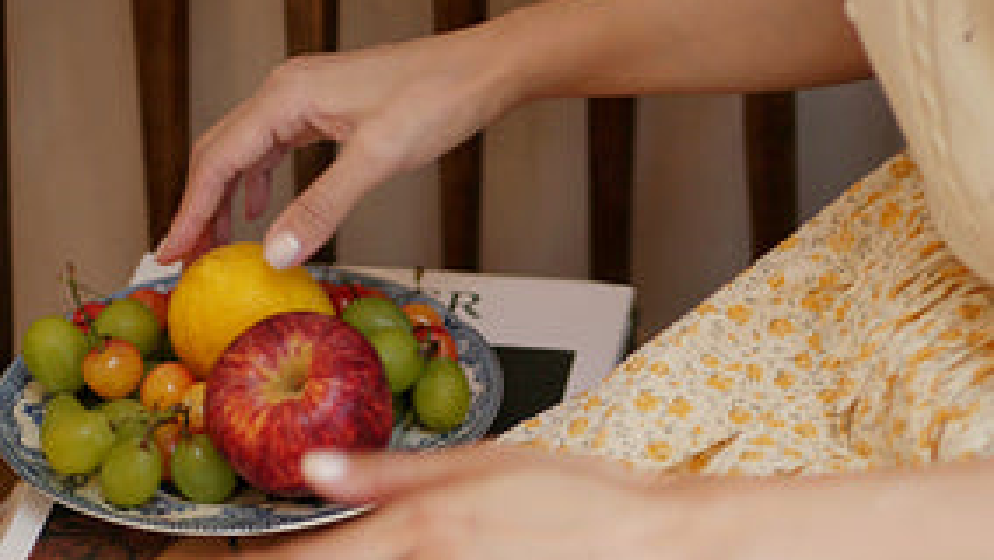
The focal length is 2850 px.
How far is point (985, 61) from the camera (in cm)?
101.6
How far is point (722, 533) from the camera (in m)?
0.953
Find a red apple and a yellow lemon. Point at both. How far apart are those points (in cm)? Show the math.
Red apple: at (295, 397), depth ≈ 121.5 cm
Yellow lemon: at (232, 299), depth ≈ 126.9 cm
Gap in the image plane ≈ 6.1 cm
Depth gap = 126.9 - 121.5 = 5.4 cm
Total distance = √(gap in the image plane² + depth gap²) = √(6.1² + 5.4²) = 8.1 cm
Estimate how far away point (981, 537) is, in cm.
95.7
